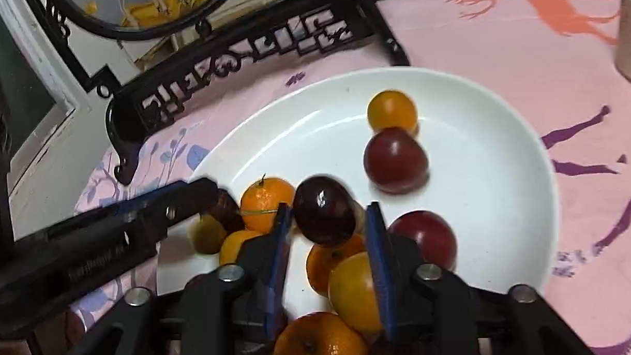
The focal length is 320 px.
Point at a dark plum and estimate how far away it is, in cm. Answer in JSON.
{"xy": [325, 210], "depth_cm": 12.4}
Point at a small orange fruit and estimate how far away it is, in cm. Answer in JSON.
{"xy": [392, 111], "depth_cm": 21.4}
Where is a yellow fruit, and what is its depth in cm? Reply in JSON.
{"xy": [353, 293], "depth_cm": 11.4}
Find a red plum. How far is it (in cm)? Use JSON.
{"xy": [395, 160], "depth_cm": 18.1}
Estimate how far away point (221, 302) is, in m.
0.067
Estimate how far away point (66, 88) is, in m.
0.937
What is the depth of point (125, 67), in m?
1.134
